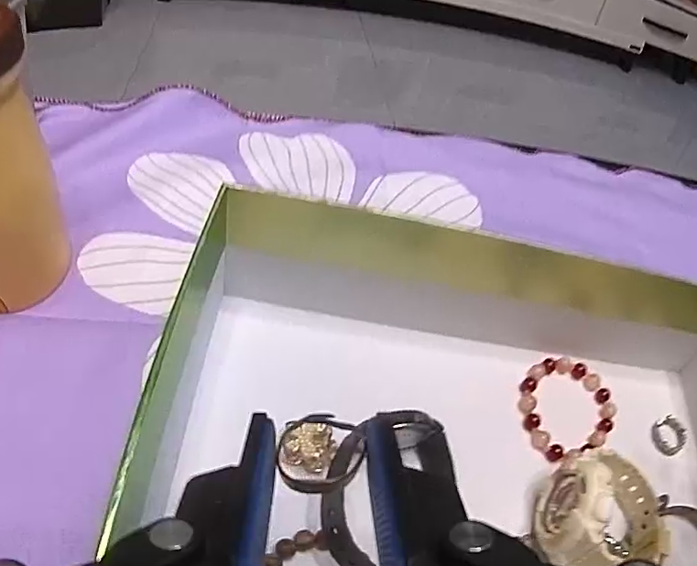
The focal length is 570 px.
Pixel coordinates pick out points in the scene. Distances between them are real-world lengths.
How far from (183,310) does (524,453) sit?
169 mm

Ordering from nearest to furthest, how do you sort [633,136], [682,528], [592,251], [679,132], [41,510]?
[41,510] < [682,528] < [592,251] < [633,136] < [679,132]

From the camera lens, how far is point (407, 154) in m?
0.392

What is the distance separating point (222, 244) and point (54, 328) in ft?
0.315

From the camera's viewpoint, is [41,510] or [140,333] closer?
[41,510]

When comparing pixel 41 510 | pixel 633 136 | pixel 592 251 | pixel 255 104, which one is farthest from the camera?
pixel 633 136

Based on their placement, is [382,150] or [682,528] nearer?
[682,528]

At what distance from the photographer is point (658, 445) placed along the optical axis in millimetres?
263

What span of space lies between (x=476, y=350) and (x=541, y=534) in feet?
0.339

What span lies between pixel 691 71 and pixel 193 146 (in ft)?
8.020

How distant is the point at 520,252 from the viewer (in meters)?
0.239

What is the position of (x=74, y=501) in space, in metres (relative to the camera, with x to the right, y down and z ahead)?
(-0.110, 0.089, 0.196)

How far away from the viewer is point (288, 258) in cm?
25.2

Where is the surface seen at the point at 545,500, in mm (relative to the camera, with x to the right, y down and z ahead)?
(87, 94, 222)

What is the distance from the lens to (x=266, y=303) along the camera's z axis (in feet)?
0.909

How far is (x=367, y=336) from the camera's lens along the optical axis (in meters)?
0.277

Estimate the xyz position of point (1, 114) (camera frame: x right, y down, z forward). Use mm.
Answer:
(-139, -69, 189)

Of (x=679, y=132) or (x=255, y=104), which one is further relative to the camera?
(x=679, y=132)

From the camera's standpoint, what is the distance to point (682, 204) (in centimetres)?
43.8

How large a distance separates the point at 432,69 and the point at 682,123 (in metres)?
0.983

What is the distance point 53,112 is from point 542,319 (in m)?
0.352

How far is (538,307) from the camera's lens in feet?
0.865

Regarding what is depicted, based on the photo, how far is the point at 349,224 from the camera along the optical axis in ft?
0.772
